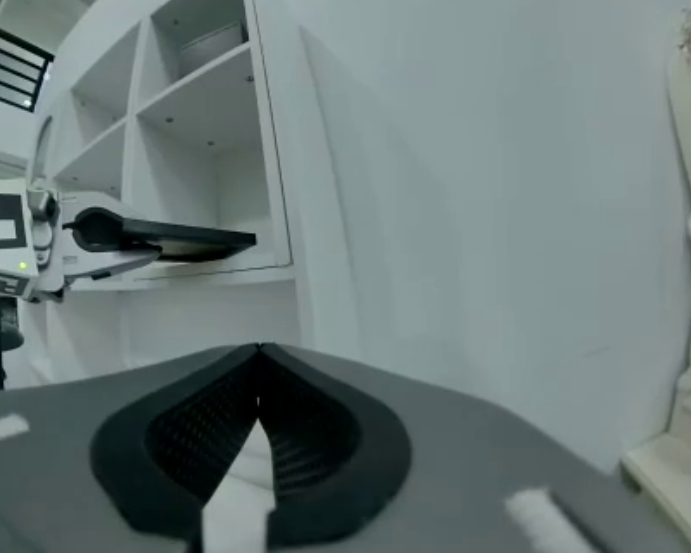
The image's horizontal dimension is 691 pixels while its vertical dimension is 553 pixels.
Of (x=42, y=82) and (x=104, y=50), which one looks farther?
(x=42, y=82)

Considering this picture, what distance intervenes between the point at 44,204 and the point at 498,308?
0.61 metres

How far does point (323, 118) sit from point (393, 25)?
0.921 ft

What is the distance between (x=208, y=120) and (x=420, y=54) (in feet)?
1.52

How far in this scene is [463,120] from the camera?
0.44 metres

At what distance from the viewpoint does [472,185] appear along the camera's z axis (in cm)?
44.7

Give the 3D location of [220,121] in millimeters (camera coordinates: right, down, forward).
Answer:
(-235, -303, 410)

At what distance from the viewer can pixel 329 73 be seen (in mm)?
472

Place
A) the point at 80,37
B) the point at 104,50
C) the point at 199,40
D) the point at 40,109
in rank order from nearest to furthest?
the point at 199,40 < the point at 104,50 < the point at 80,37 < the point at 40,109

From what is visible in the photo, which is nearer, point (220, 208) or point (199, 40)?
point (199, 40)

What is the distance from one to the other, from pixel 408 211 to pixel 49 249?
0.51 meters

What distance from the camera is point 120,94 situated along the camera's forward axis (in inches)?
19.10

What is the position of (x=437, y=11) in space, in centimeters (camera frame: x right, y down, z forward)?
(25.6, -55.6, 41.3)

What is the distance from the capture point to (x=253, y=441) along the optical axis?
0.56 m

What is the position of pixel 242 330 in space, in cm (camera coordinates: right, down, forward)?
(-21.7, 12.6, 54.5)

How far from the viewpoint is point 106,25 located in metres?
0.65

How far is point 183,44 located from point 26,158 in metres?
2.18

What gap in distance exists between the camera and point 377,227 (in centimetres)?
48.4

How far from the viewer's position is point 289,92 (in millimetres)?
296

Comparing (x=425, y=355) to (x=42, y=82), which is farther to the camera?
(x=42, y=82)

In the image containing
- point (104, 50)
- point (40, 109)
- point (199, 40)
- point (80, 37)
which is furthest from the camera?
point (40, 109)

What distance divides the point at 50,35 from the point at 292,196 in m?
3.83

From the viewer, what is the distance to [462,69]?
424 millimetres
